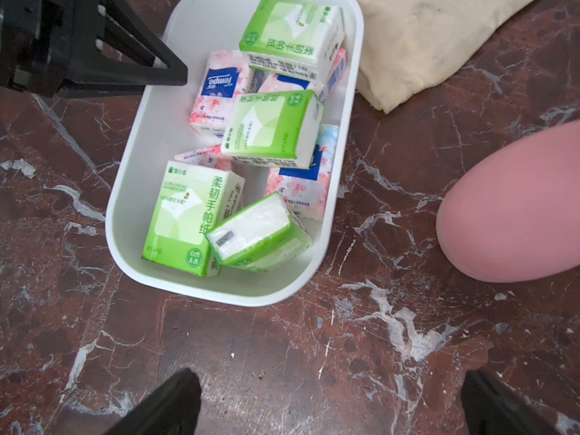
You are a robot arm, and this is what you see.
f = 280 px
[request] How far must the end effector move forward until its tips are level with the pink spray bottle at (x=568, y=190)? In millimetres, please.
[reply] 49 millimetres
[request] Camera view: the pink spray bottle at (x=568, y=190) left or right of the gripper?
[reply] right
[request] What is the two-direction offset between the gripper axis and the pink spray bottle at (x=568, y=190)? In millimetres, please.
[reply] 100 millimetres to the right and 46 millimetres up
